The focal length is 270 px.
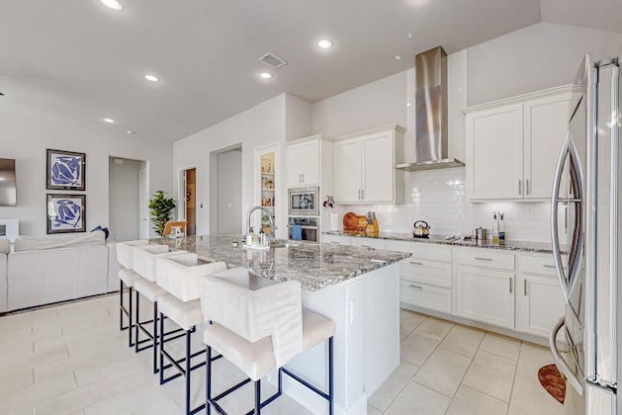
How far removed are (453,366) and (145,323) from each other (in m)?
2.82

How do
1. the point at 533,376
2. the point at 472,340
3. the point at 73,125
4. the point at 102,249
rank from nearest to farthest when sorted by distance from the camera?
the point at 533,376, the point at 472,340, the point at 102,249, the point at 73,125

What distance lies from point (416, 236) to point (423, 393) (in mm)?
1782

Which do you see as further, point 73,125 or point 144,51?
point 73,125

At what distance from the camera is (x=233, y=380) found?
202 centimetres

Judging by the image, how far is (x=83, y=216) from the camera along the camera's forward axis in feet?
20.0

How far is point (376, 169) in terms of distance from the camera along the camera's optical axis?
367cm

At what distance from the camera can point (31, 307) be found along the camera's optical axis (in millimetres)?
3406

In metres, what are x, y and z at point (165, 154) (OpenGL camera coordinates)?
(-3.96, 1.44, -7.46)

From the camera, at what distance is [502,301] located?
2.58 m

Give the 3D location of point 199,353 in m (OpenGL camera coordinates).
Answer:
(-0.83, -1.08, -2.02)

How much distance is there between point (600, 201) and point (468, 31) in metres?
2.77

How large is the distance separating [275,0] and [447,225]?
301 cm

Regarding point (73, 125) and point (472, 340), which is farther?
point (73, 125)

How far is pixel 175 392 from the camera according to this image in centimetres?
189

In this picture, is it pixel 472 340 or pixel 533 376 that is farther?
pixel 472 340

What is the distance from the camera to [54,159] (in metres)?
5.80

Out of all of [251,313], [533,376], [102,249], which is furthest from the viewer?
[102,249]

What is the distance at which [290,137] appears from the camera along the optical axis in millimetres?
4439

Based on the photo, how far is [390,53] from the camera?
10.7 feet

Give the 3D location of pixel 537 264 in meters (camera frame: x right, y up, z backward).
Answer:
(1.99, -0.50, -2.41)

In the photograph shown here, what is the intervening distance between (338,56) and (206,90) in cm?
218

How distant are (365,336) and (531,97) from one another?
2.67 metres
